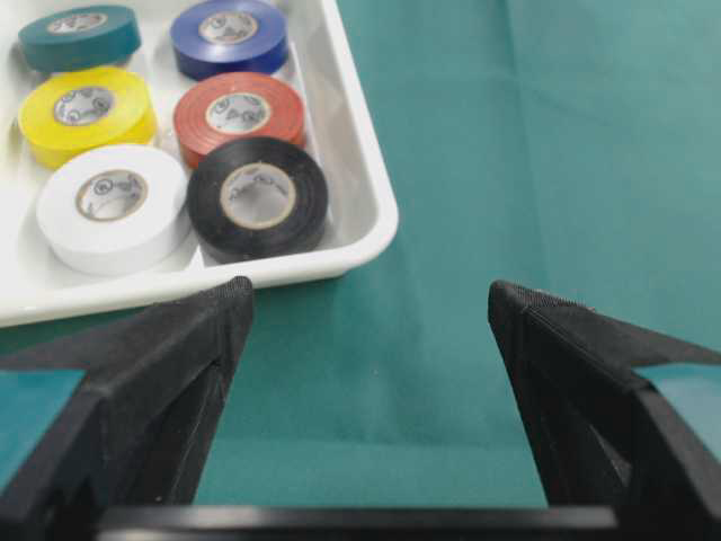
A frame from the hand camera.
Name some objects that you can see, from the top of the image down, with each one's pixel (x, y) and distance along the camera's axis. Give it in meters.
1. blue electrical tape roll: [212, 37], 0.454 m
2. blue electrical tape roll: [78, 38], 0.425 m
3. red electrical tape roll: [223, 108], 0.421 m
4. yellow electrical tape roll: [69, 115], 0.422 m
5. black electrical tape roll: [263, 197], 0.388 m
6. white electrical tape roll: [114, 210], 0.386 m
7. white plastic tray: [362, 221], 0.355 m

